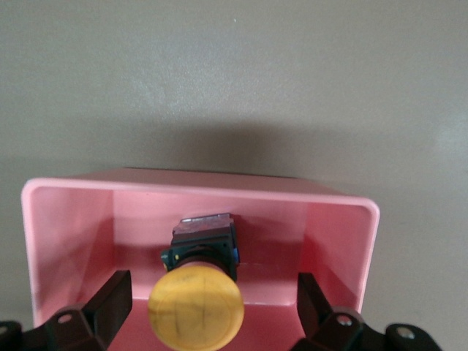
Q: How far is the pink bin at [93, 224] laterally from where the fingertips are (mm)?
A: 68 mm left.
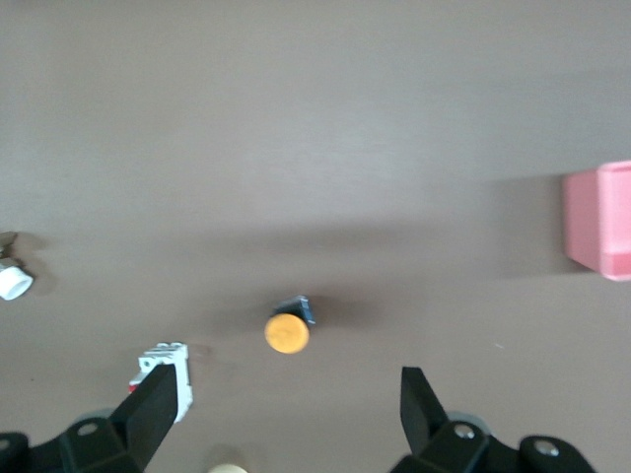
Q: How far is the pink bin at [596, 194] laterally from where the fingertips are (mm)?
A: 276 mm right.
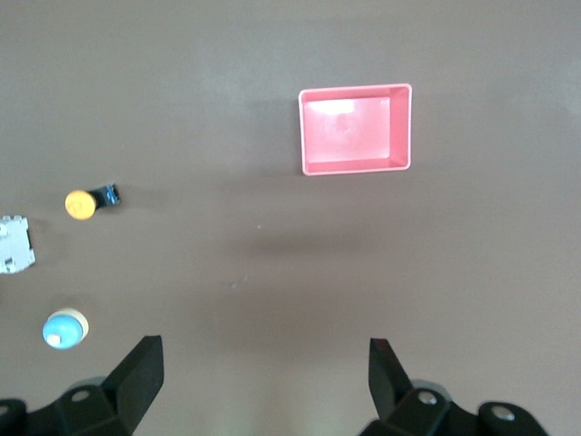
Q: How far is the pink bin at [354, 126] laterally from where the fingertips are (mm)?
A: 105 mm right.
